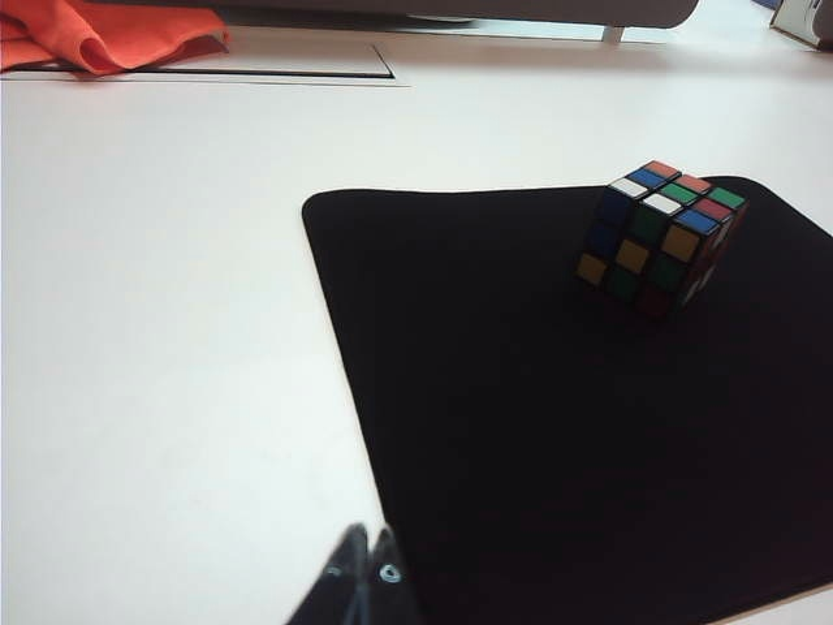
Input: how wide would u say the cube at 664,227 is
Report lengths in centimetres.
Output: 7.5
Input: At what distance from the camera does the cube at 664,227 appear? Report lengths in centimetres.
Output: 29.4
